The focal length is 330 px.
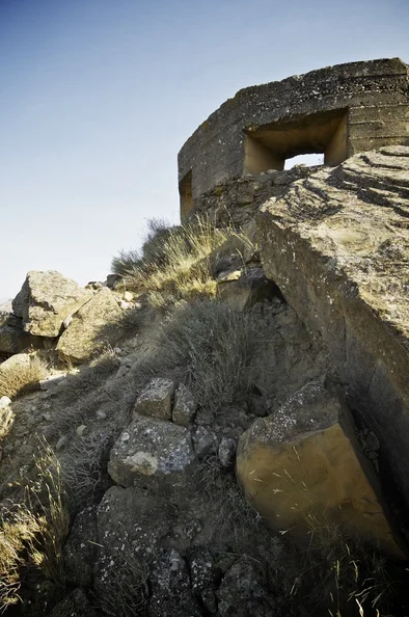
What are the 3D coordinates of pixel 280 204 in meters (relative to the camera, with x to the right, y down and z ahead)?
(0.56, -0.77, 2.39)

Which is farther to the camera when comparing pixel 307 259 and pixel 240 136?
pixel 240 136

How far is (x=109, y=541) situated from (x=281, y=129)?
19.3 feet

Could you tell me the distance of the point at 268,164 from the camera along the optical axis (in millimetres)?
6102

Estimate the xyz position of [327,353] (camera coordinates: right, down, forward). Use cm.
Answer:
(75, 27, 198)

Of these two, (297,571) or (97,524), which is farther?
(97,524)

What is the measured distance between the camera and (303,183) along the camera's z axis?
2.61 metres

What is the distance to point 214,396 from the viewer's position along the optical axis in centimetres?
221

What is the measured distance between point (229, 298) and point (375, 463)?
1824 millimetres

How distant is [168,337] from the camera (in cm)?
295

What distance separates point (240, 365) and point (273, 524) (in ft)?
3.18

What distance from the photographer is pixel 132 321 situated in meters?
4.34

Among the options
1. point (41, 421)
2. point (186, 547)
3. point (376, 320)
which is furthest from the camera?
point (41, 421)

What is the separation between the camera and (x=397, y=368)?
4.30ft

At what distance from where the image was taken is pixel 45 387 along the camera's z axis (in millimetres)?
3629

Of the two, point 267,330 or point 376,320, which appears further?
point 267,330

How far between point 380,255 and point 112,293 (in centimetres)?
408

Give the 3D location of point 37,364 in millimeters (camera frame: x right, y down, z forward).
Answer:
(-2057, 686, 4028)

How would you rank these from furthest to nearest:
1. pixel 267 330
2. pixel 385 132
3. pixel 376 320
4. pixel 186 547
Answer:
pixel 385 132
pixel 267 330
pixel 186 547
pixel 376 320

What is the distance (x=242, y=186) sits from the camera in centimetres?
549

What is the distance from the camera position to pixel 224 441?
1.95m

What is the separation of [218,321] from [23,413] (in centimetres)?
220

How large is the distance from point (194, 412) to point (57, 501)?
3.25 ft
